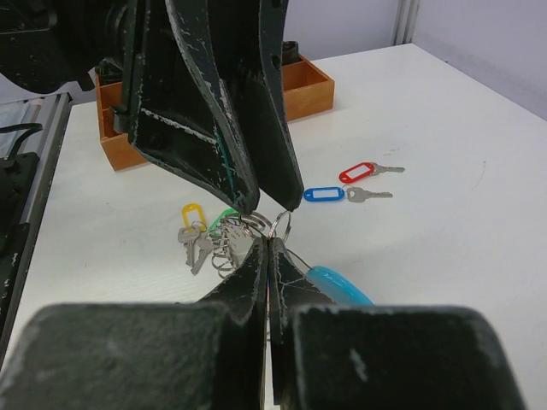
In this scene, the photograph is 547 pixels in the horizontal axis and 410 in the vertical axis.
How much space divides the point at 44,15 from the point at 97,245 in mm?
230

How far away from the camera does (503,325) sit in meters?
0.276

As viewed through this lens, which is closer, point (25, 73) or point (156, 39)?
point (156, 39)

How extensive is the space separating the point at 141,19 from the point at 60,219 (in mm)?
323

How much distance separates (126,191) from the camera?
42.5 centimetres

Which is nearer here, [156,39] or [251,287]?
[251,287]

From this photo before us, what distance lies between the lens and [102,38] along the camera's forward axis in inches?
8.47

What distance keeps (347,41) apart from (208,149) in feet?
2.309

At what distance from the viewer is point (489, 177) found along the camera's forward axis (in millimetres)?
404

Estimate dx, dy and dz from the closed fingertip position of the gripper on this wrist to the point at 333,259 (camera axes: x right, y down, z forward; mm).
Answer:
(62, 36, 184)

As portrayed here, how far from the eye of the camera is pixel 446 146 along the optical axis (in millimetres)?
452

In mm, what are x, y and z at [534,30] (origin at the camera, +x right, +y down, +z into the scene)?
(386, -260, 489)

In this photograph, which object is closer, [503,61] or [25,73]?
[25,73]

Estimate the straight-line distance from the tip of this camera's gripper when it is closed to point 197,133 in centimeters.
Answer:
6.2

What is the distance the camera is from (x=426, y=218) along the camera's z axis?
14.31 inches

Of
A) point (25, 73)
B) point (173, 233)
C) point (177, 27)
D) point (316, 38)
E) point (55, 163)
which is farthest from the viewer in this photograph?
point (316, 38)

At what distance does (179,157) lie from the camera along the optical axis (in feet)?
0.565

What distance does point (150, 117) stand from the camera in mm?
168

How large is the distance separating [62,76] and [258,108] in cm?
15.4

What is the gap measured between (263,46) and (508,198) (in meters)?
0.350

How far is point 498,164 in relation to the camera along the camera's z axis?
420 mm

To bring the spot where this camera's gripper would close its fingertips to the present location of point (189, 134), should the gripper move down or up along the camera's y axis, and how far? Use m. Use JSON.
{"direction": "up", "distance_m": 0.052}

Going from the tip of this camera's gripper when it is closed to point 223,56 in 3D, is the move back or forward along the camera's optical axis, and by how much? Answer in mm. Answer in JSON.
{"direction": "forward", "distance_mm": 30}

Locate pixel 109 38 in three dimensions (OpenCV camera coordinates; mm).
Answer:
(-102, -105, 206)

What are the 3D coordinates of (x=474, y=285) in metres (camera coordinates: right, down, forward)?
(0.184, 0.073, 0.303)

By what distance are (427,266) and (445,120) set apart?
0.283m

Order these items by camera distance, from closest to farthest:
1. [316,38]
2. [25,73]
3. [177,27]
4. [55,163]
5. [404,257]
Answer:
[177,27], [25,73], [404,257], [55,163], [316,38]
